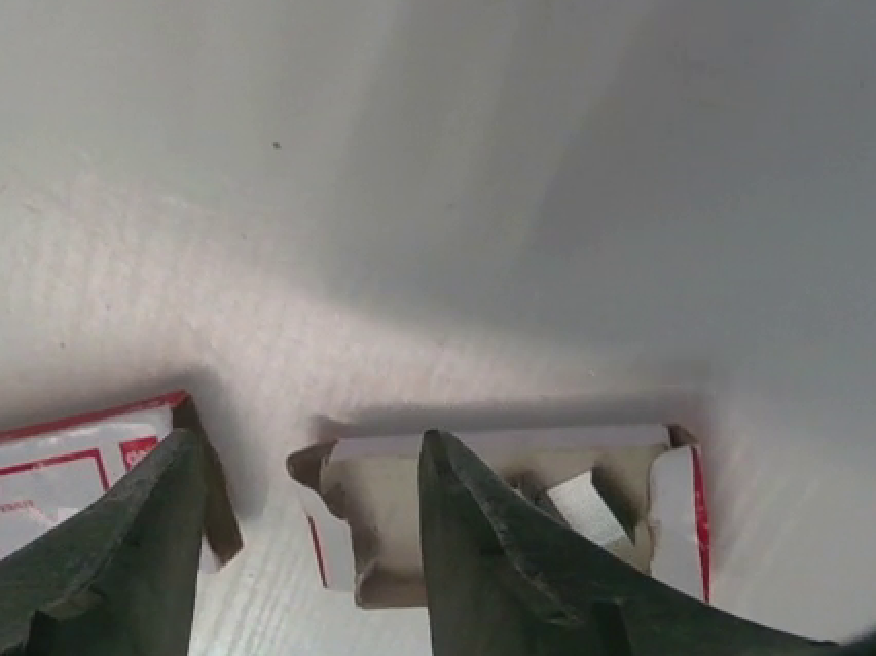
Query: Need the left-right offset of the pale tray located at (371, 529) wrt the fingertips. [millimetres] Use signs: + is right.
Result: 13
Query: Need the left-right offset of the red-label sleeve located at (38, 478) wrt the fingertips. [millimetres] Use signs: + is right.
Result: -61
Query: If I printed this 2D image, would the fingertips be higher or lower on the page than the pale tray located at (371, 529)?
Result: Higher
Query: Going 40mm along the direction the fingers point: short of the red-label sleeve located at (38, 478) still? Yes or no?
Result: No
